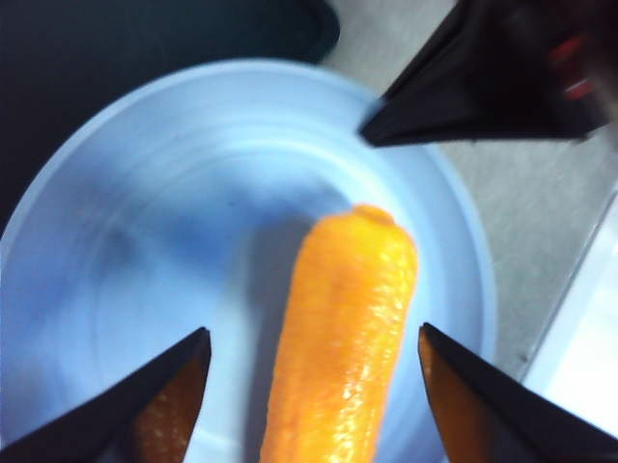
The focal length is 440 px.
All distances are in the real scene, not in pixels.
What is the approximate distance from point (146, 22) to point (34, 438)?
0.259 meters

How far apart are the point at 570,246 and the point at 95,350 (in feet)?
1.108

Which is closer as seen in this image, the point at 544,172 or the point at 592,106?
the point at 592,106

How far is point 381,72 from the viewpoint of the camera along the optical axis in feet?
1.038

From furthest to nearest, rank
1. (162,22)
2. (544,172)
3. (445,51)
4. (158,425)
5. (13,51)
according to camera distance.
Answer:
(544,172)
(162,22)
(13,51)
(445,51)
(158,425)

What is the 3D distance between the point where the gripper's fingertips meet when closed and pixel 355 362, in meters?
0.071

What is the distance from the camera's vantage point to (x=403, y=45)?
32.6cm

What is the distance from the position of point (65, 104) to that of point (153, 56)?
0.057 m

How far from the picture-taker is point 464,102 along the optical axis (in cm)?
17.5

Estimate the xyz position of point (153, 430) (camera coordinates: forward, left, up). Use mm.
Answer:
(88, 33, -40)

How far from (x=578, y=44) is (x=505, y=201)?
0.211m

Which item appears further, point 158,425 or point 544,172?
point 544,172

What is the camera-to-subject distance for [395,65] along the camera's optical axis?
32.2 cm

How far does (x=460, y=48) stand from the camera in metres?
0.162

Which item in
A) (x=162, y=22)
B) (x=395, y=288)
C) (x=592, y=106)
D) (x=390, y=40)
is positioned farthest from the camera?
(x=390, y=40)

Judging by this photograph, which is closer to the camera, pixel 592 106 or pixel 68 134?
pixel 592 106

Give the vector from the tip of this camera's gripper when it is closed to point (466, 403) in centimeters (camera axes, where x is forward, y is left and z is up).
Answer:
(-3.3, -3.0, -0.6)

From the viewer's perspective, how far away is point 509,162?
34.1 cm

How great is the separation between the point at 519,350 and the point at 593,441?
277 millimetres

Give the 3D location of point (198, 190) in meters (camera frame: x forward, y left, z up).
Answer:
(0.232, 0.062, 0.022)

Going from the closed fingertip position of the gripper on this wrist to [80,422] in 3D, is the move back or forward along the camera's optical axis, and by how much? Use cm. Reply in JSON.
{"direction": "back", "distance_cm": 4.7}

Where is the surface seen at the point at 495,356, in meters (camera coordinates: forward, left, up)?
(0.312, -0.127, -0.088)

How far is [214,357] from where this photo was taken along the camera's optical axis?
22.1 centimetres

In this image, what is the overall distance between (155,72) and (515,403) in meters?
0.259

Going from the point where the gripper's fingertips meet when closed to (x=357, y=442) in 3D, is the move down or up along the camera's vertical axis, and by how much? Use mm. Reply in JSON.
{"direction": "down", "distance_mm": 59}

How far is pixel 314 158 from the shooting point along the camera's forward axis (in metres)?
0.257

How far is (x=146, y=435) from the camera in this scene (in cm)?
8.6
